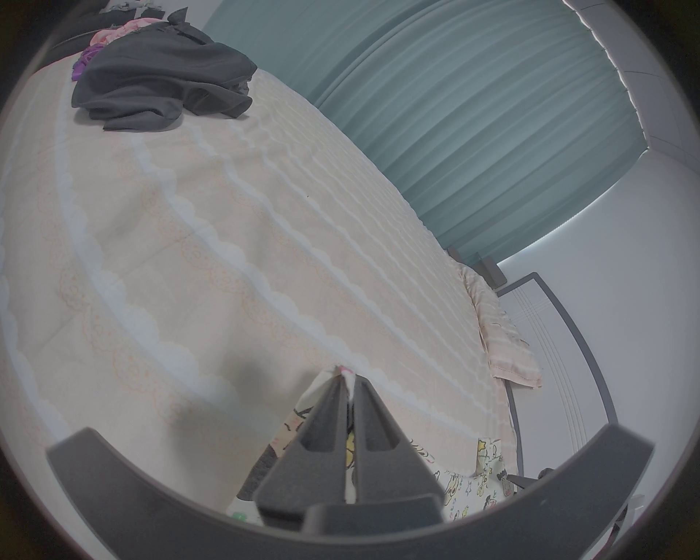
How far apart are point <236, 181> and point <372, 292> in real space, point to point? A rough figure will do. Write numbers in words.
twenty centimetres
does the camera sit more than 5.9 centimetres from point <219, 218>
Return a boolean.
true
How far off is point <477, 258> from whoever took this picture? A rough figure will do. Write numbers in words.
one hundred thirty-five centimetres
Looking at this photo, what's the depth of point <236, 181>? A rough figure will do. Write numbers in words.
sixteen centimetres
